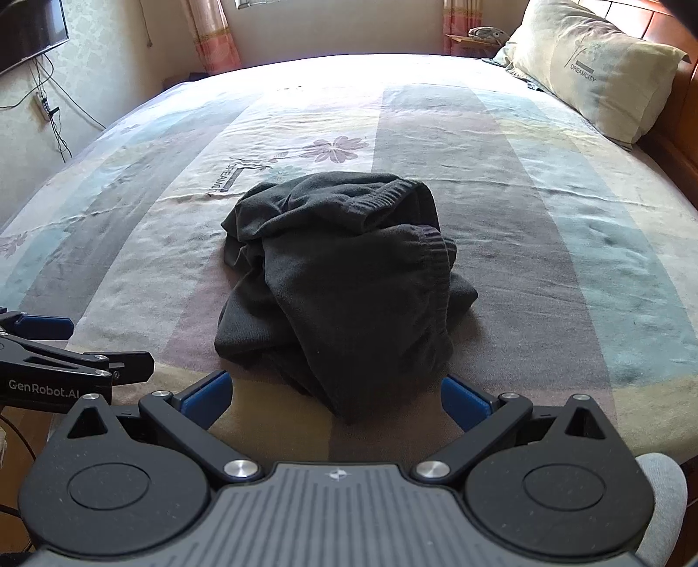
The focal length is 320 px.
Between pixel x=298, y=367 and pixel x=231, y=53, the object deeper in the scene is pixel x=231, y=53.
